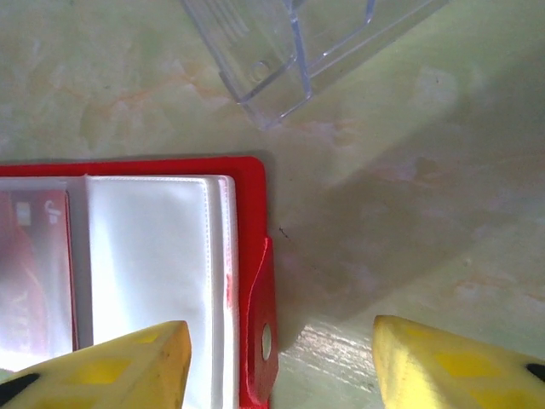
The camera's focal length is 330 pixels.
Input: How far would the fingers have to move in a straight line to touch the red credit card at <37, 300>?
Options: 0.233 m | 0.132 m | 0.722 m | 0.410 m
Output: 0.132 m
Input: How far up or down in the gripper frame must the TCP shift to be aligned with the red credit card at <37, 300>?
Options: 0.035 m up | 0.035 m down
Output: 0.035 m down
